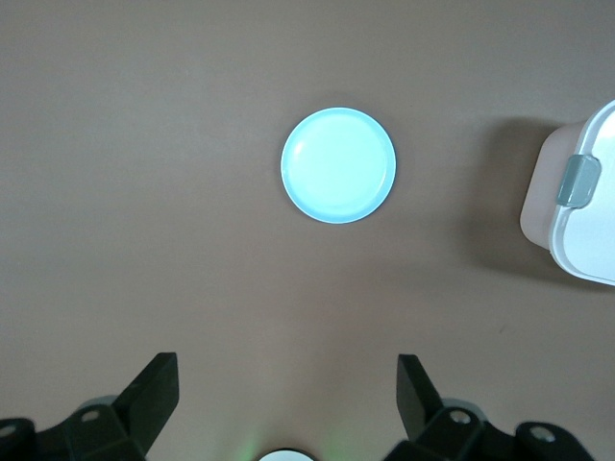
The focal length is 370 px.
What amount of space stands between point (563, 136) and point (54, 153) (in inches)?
31.99

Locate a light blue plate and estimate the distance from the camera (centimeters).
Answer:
(338, 165), 61.5 centimeters

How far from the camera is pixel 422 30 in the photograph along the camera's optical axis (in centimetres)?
57.8

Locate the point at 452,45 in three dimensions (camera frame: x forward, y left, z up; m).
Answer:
(0.580, -0.222, 0.297)

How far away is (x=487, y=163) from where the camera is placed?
0.611 m

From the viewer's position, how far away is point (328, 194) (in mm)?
625

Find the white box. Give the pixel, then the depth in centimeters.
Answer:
[577, 206], 46.6 centimeters

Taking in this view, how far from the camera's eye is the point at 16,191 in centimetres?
65.1

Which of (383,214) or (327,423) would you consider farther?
(327,423)

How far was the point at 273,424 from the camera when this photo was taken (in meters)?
0.714

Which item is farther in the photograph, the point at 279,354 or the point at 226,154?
the point at 279,354

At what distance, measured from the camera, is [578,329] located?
0.656m

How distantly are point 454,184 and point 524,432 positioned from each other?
56.9cm

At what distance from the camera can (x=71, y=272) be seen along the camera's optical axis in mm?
674

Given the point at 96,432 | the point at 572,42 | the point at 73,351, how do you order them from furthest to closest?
the point at 73,351
the point at 572,42
the point at 96,432

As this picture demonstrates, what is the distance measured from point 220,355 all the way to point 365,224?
362 mm

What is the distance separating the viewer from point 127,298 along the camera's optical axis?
679 mm

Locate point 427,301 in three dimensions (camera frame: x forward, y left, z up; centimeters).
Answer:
(65.7, -20.6, -11.7)

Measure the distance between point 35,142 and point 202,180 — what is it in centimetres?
29.6
